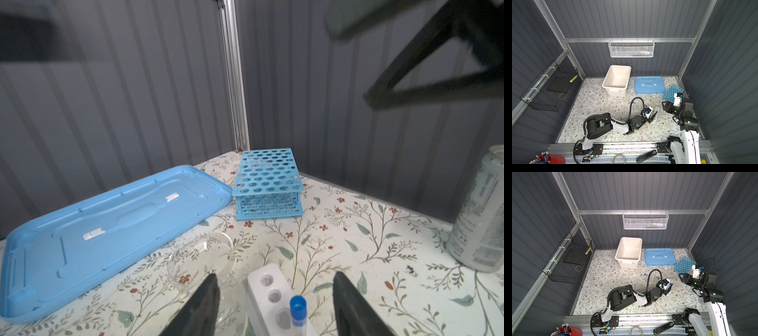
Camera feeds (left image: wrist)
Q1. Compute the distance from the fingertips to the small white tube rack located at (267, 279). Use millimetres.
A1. 137

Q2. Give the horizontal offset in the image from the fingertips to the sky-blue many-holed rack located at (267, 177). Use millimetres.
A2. left: 11

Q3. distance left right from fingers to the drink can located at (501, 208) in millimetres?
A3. right: 258

